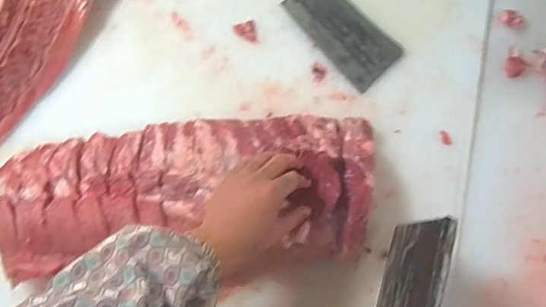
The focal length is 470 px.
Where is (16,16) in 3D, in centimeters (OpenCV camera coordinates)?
(-38.1, -20.6, 70.6)

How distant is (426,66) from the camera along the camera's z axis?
29.89 inches

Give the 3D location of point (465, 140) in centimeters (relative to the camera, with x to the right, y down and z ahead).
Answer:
(30.4, -2.1, 71.9)

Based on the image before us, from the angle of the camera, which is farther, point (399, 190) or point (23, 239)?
point (399, 190)

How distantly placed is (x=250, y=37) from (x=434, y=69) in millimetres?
312

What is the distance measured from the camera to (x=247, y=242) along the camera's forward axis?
1.781 ft

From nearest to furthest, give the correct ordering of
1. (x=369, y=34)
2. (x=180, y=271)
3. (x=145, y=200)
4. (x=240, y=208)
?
(x=180, y=271) → (x=240, y=208) → (x=145, y=200) → (x=369, y=34)

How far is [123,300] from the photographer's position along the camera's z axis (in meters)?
0.42

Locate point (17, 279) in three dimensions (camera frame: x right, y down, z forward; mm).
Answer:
(-326, 160, 634)

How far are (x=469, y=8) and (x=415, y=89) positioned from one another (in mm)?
188

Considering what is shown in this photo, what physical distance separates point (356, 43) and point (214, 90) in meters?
0.24

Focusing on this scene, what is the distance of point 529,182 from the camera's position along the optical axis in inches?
27.51

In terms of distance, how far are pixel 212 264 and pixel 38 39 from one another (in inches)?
18.94

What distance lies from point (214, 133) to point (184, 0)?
274 mm

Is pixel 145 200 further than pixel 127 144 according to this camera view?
No

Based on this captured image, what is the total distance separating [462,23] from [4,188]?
0.75 meters

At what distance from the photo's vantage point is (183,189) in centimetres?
60.9

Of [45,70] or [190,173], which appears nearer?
[190,173]

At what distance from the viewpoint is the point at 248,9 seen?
2.598 ft

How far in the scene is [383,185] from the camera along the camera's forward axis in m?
0.70

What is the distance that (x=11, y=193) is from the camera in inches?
25.73

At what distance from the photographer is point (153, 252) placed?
457 millimetres

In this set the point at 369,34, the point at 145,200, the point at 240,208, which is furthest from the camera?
the point at 369,34
